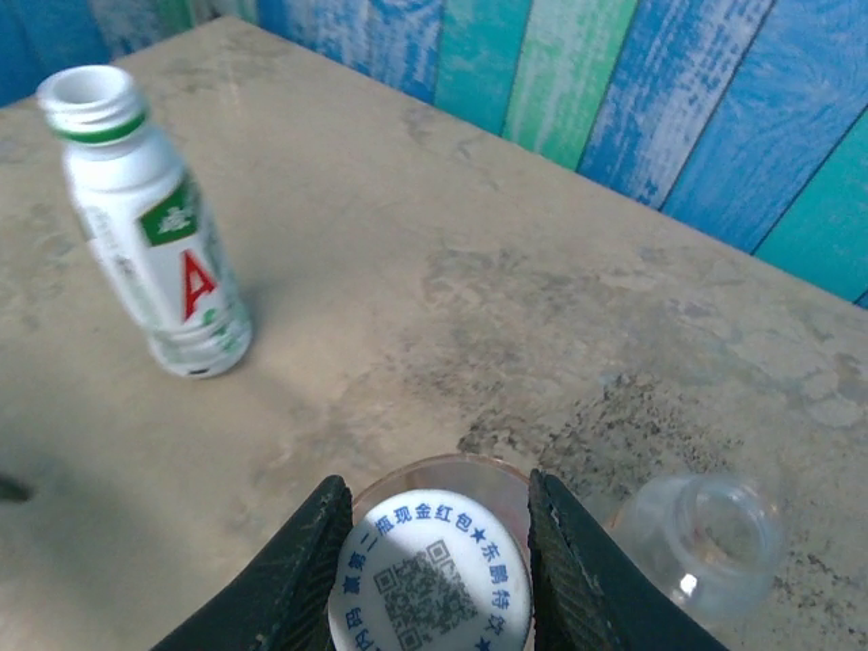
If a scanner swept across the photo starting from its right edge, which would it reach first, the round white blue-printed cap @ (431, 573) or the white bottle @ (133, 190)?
the round white blue-printed cap

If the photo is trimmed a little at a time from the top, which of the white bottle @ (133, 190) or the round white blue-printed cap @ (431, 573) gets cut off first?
the white bottle

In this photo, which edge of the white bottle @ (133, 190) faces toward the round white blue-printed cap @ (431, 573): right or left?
right

